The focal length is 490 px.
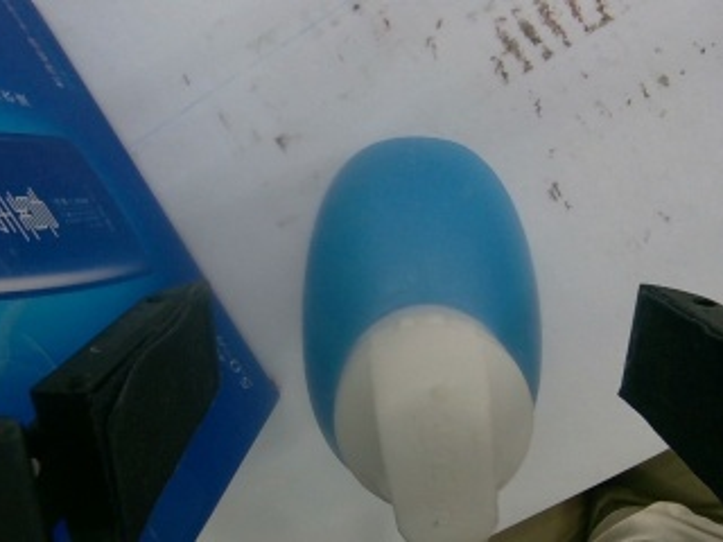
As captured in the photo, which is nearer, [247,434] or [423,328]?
[423,328]

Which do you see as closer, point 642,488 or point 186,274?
point 186,274

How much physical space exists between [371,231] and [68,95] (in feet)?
0.688

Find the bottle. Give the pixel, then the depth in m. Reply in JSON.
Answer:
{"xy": [423, 226], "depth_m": 0.094}

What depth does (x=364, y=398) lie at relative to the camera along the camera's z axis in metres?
0.078

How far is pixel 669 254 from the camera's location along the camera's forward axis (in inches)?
10.12

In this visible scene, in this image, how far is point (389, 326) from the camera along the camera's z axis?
0.082m

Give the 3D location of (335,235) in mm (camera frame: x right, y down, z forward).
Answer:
(-5, -7, 103)

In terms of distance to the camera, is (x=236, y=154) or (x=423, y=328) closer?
(x=423, y=328)

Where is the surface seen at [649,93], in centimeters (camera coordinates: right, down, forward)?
(14.6, -9.0, 24.4)

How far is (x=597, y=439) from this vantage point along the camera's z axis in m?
0.277

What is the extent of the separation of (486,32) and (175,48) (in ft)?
0.520

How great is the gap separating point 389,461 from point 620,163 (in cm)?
23.4

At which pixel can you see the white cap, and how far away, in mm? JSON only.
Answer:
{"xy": [434, 416], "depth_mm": 73}

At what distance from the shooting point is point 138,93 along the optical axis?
0.256 meters

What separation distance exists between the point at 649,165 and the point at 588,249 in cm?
5.2

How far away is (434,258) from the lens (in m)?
0.089

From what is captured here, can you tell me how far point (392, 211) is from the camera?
98 millimetres

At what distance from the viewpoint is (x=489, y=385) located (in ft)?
0.248
